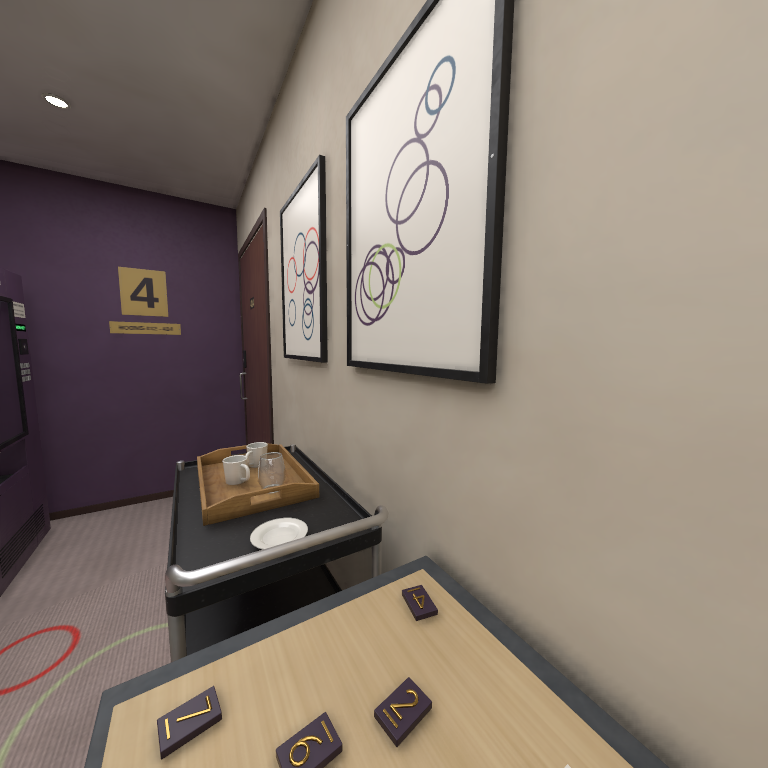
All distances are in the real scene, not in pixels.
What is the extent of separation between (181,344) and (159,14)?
2054mm

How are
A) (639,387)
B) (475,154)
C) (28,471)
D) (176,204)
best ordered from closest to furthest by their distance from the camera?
(639,387) → (475,154) → (28,471) → (176,204)

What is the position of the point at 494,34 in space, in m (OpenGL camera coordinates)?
(0.164, 0.520, -0.478)

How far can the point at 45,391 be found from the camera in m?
2.31

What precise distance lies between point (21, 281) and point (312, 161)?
2.27m

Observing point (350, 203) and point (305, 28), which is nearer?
point (350, 203)

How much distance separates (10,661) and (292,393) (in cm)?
157.5

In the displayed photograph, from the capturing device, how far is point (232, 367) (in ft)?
9.64

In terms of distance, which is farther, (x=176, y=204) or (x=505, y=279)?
(x=176, y=204)

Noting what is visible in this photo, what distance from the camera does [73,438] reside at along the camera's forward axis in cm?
241.8

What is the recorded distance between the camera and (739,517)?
0.30m

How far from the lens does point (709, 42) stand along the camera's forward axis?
304 millimetres

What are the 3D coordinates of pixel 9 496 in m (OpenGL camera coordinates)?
(-2.102, -0.632, -1.802)

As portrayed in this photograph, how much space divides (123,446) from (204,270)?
5.196ft

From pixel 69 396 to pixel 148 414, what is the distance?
49.9cm

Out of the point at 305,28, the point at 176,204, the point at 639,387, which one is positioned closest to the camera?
the point at 639,387

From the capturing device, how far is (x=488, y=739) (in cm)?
36.3

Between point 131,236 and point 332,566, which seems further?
point 131,236

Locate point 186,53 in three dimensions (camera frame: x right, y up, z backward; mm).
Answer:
(-812, 1359, -1320)

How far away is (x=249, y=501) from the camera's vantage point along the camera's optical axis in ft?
2.86

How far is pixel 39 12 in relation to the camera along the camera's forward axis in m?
1.16

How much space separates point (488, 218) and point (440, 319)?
18.8cm

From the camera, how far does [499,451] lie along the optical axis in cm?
53.7
